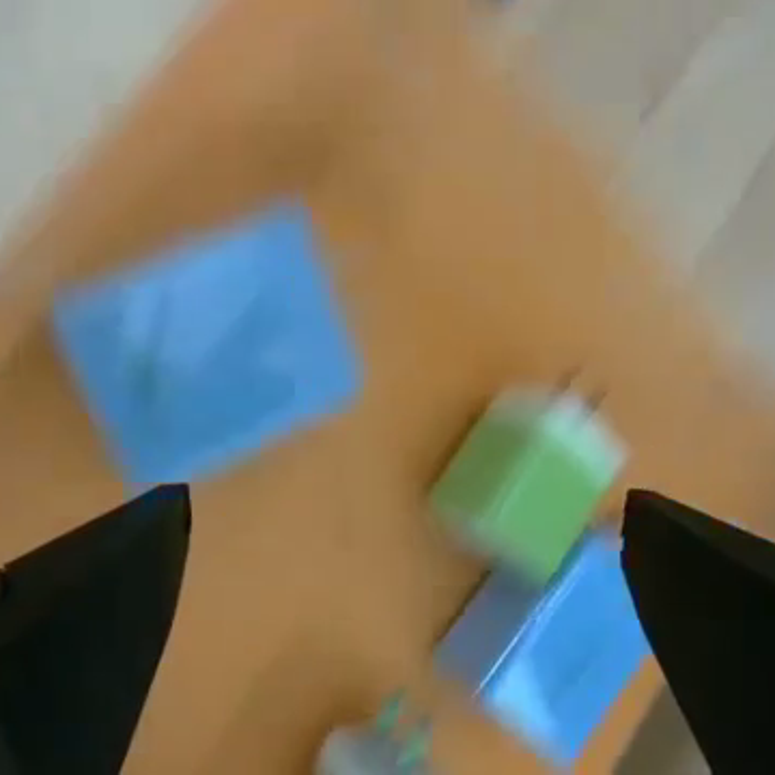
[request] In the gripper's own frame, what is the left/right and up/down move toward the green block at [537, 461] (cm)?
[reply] 4.2 cm right, then 2.3 cm down
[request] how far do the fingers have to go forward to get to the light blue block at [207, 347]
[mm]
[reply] 43 mm
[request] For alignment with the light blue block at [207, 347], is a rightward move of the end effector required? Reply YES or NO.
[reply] NO
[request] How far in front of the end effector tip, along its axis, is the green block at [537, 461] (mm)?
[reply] 68 mm
